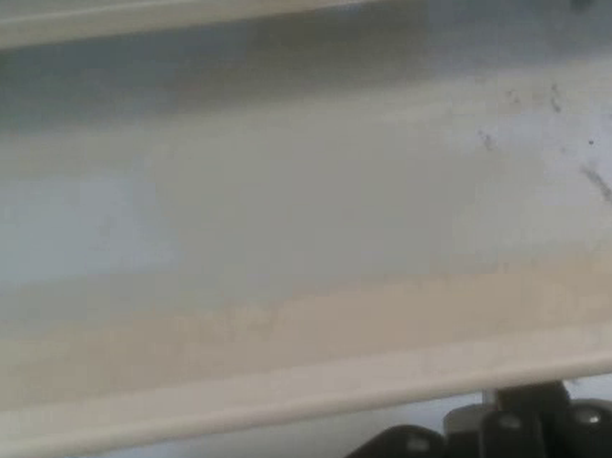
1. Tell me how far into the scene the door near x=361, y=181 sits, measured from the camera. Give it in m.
That's 0.371 metres.
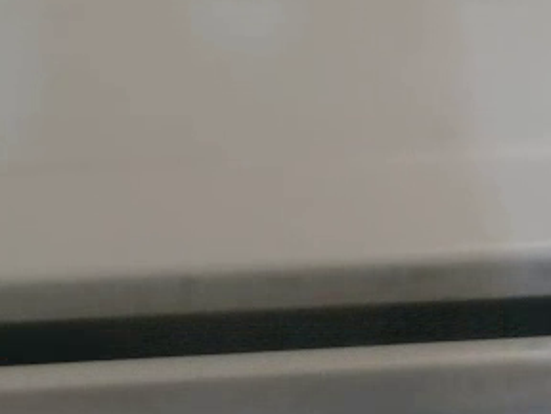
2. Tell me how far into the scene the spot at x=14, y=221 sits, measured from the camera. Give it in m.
That's 0.186 metres.
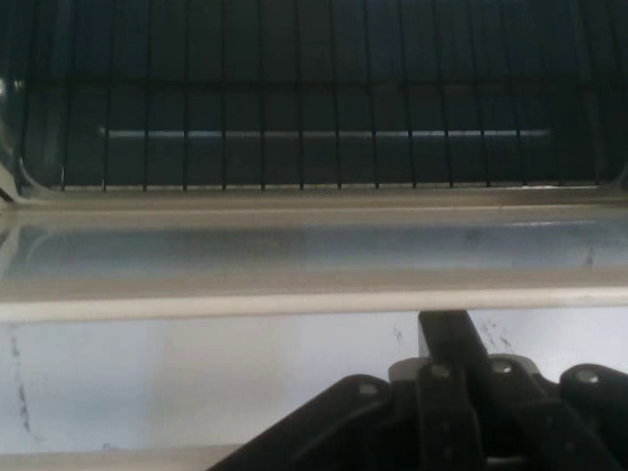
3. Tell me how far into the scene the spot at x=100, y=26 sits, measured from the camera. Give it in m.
That's 0.470 metres.
